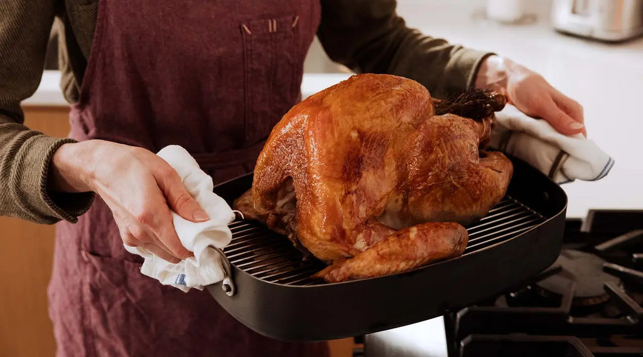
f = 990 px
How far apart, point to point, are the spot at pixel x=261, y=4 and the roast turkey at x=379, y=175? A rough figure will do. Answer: Roughly 14 inches
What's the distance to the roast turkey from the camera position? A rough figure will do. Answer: Roughly 44 inches
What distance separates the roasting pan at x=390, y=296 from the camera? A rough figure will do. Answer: Roughly 40 inches
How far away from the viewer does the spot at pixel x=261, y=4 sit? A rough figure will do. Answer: Roughly 53 inches
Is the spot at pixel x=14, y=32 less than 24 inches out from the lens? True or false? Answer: False
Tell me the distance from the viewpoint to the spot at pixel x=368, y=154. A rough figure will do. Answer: Roughly 44 inches
